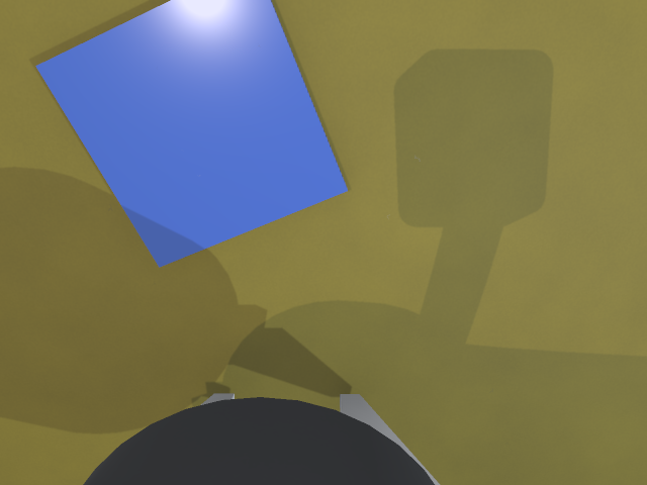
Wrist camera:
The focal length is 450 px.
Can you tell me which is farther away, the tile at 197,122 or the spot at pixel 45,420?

the spot at pixel 45,420

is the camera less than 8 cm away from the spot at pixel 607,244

no

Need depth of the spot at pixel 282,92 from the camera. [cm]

approx. 12.4 cm

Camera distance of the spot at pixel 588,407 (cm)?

approx. 17.7 cm

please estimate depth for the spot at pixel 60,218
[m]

approx. 0.142 m

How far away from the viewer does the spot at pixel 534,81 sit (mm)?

approx. 130 mm

